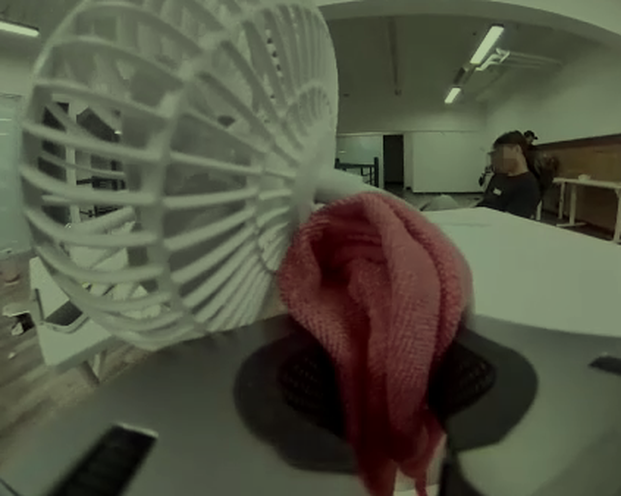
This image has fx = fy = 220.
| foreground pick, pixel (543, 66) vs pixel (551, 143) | pixel (543, 66) |
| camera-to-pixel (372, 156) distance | 5.2 metres |
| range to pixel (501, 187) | 1.0 metres |
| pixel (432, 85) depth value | 3.9 metres |
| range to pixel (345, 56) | 3.3 metres |
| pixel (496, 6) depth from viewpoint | 0.5 metres |
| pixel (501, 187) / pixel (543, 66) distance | 3.3 metres |
